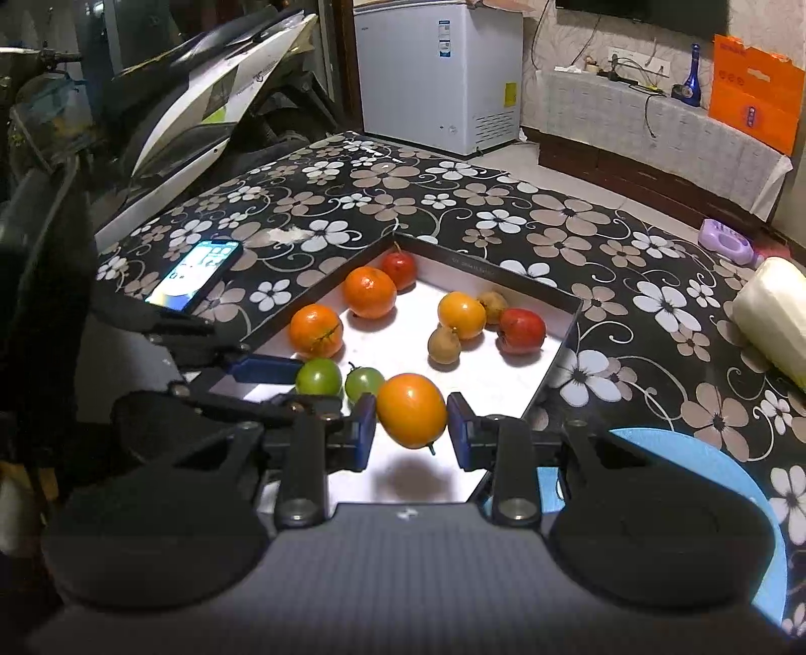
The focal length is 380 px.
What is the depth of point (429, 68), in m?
1.59
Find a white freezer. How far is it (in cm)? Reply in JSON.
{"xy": [438, 75], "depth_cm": 158.5}
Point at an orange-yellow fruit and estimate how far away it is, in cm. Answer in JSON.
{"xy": [411, 411], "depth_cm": 13.6}
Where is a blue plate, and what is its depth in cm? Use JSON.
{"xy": [706, 463], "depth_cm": 15.2}
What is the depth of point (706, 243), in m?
1.13
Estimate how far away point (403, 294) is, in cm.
32.1
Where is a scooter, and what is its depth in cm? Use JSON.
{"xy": [201, 101], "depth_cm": 83.1}
